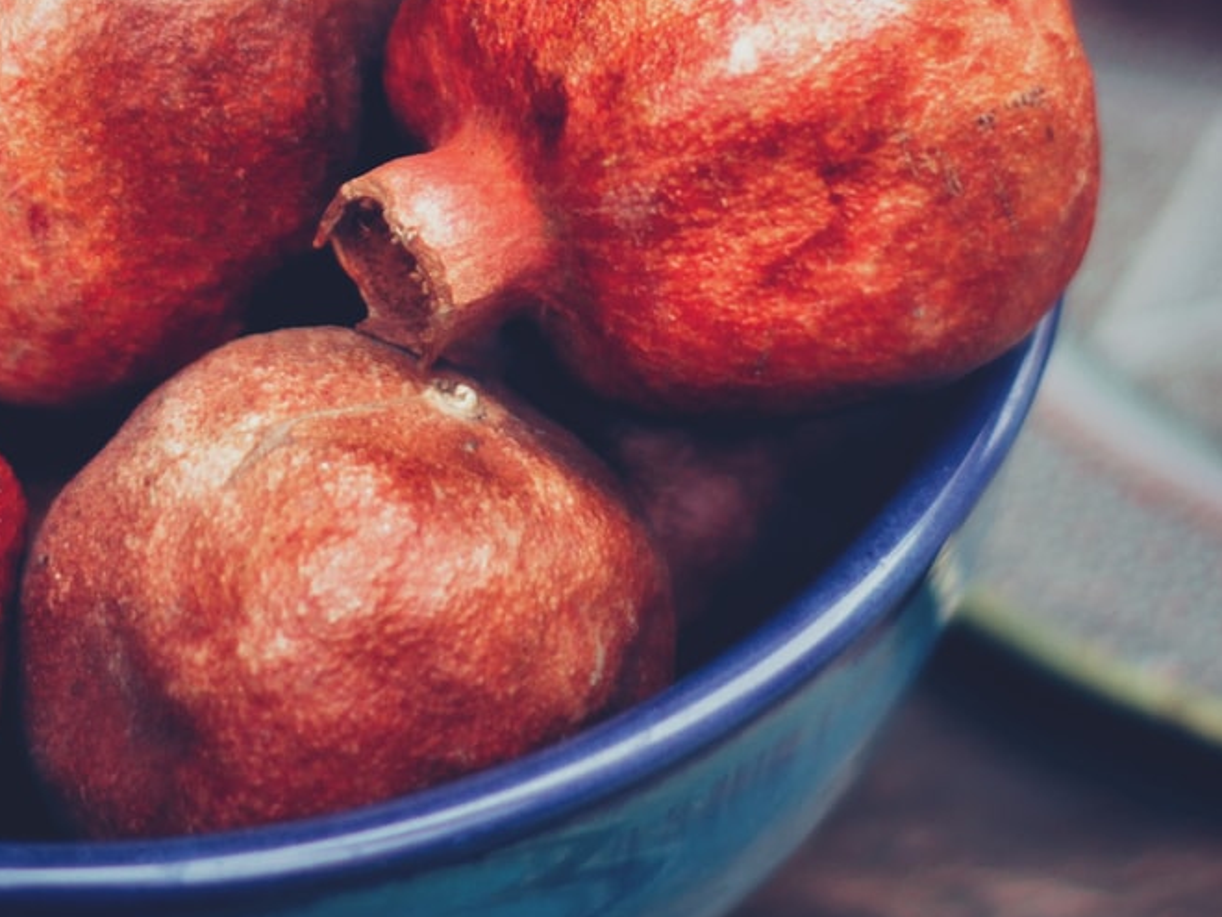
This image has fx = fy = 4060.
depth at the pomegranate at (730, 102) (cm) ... 34.4
